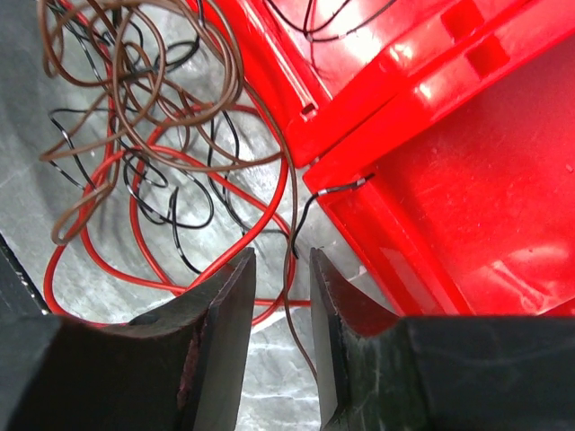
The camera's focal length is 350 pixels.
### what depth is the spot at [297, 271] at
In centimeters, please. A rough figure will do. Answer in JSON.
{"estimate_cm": 17}

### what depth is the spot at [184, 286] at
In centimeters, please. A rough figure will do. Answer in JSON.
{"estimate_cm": 19}

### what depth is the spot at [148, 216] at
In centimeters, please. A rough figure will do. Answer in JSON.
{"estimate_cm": 18}

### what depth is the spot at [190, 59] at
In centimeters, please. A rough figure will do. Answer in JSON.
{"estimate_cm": 17}

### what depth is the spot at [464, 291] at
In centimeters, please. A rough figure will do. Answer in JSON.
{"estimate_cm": 16}

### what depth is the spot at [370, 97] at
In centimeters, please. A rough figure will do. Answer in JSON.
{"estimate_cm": 9}

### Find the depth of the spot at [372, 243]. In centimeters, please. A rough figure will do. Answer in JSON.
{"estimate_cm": 13}

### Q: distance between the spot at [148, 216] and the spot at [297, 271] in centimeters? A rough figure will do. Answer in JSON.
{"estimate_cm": 8}

